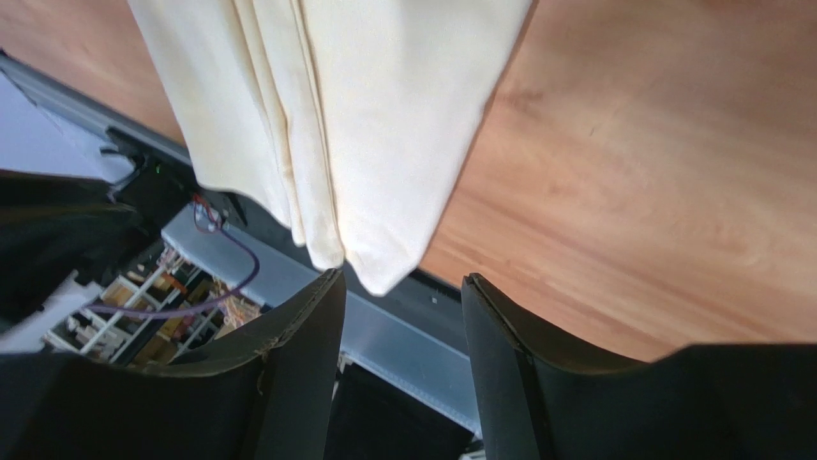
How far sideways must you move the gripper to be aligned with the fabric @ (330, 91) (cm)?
Left by 4.1 cm
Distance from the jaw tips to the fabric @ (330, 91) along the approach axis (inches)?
4.9 in
